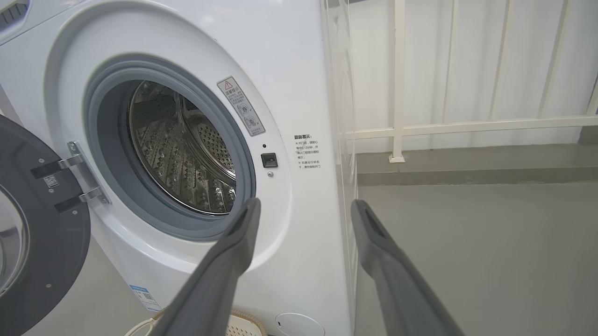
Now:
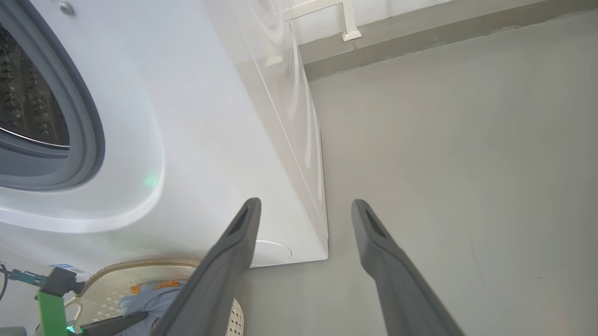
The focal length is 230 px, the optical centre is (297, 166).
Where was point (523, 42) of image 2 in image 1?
[546, 198]
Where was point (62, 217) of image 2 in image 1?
[179, 256]
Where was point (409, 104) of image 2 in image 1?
[438, 231]
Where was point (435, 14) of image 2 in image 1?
[470, 157]
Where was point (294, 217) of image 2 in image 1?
[341, 305]
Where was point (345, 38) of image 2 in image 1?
[391, 160]
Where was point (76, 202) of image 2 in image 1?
[198, 250]
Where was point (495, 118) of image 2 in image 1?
[511, 263]
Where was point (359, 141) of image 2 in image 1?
hidden
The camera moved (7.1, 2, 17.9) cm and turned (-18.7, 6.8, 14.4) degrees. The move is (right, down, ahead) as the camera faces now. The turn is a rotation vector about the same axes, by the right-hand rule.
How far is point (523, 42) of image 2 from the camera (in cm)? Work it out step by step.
In image 1: (546, 198)
Lens distortion: too large to triangulate
Depth ~ 69.1 cm
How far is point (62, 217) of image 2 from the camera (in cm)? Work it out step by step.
In image 1: (179, 256)
Lens distortion: too large to triangulate
Depth ~ 32.3 cm
